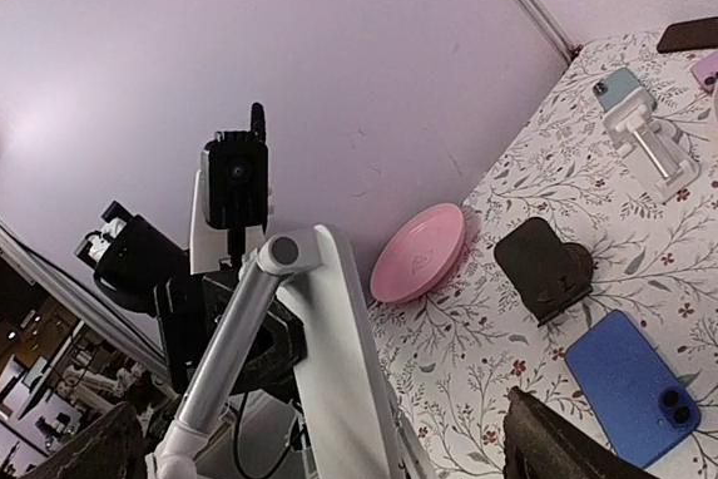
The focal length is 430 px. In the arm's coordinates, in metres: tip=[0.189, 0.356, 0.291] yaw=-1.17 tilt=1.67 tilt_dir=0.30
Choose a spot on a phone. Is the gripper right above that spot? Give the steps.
Phone: pixel (644, 409)
Where the gripper would land: below the image
Gap right in the image ~ 0.066 m
Gap up in the image ~ 0.105 m
Image right, in the arm's axes = (cos(yaw), sin(yaw)) = (cos(-1.17), sin(-1.17)) = (0.390, -0.921)
Image up, in the arm's axes = (-sin(yaw), cos(yaw)) = (0.921, 0.390)
Move = gap right * image right + gap up * image up = 0.066 * (0.390, -0.921) + 0.105 * (0.921, 0.390) = (0.122, -0.020) m
Goal = tip + move = (0.189, 0.356) + (0.122, -0.020) = (0.311, 0.336) m
Distance to move = sqrt(0.122**2 + (-0.020)**2) = 0.124 m
Lined up (within 0.02 m)? 0.124 >= 0.02, so no
